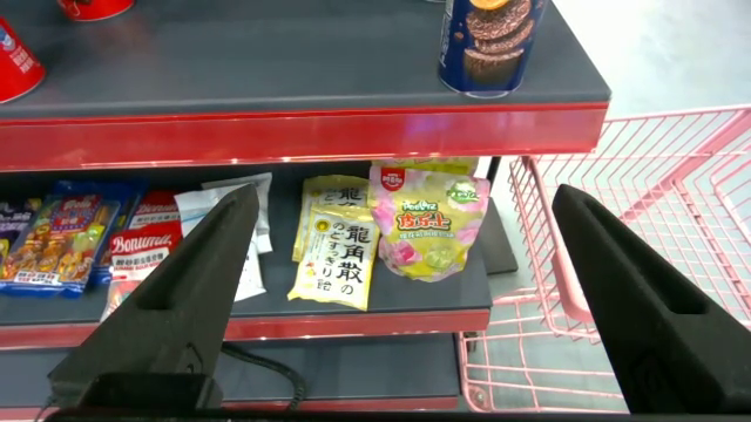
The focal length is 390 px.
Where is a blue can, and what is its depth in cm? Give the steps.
Location: (488, 25)
Opposite edges: (441, 48), (530, 48)
Size in the image = 530 - 441 = 89 px
True size ~ 6.1 cm
Depth = focal length * true size / size in the image = 390 * 6.1 / 89 = 26.7 cm
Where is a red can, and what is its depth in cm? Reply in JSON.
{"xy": [21, 70], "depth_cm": 30.1}
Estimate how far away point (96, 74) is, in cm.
32.3
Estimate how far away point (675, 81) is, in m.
1.834
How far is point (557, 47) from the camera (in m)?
0.323
